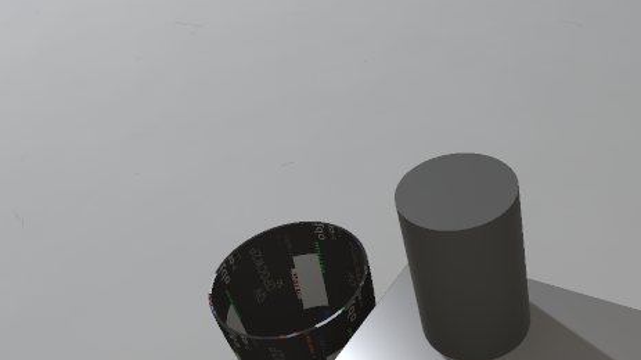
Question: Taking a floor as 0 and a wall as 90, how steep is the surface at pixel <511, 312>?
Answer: 90°

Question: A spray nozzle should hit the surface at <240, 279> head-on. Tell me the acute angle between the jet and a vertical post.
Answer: 87°

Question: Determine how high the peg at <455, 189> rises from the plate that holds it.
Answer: 2.2in

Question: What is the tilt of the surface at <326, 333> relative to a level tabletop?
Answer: 89°

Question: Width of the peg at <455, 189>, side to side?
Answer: 1.4in

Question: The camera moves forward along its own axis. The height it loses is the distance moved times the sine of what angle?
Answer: 35°

